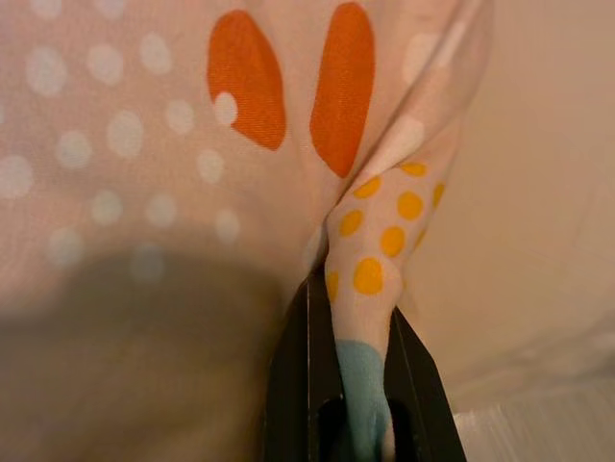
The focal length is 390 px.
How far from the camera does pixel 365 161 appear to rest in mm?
98

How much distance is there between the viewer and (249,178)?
80mm

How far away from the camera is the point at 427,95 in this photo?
4.00 inches

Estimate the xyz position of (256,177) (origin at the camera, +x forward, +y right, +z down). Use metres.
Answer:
(0.081, -0.011, -0.011)

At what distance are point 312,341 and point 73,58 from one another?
6.7 cm

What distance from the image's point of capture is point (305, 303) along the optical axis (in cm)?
7.7

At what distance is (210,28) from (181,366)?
65mm

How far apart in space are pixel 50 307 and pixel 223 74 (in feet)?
0.176

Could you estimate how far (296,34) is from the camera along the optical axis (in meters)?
0.077

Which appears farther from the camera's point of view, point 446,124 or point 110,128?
point 446,124

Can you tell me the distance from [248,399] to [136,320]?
0.027m

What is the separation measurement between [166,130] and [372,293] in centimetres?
5.1

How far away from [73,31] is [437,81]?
8.2 cm

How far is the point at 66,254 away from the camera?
0.069 m

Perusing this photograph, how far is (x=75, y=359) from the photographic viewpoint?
76mm

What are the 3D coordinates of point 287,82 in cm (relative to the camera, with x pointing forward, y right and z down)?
(8.1, -0.4, -3.1)

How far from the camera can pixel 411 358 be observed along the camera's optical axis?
6.6cm

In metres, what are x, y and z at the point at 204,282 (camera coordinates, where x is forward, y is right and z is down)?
(0.079, -0.021, 0.011)

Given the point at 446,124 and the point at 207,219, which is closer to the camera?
the point at 207,219

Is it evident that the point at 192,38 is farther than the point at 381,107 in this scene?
No

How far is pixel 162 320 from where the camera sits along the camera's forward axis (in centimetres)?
7.8
